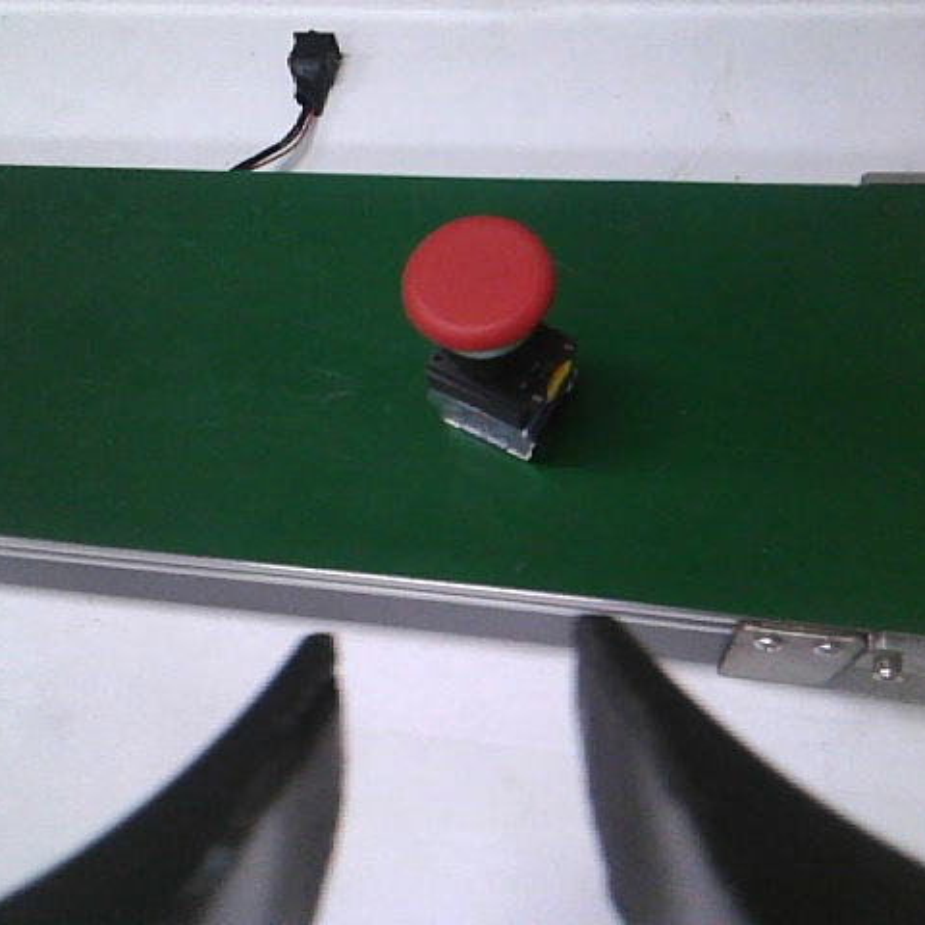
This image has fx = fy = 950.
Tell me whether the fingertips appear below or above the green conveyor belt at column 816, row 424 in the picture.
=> Below
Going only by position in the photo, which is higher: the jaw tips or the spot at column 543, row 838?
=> The jaw tips
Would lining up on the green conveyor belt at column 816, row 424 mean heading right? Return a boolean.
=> True
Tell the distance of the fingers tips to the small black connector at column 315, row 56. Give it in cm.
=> 39.8
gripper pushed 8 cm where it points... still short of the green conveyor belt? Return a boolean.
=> True
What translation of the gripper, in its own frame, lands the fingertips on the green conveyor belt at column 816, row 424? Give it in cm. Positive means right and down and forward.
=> (10.4, 2.4, 16.8)
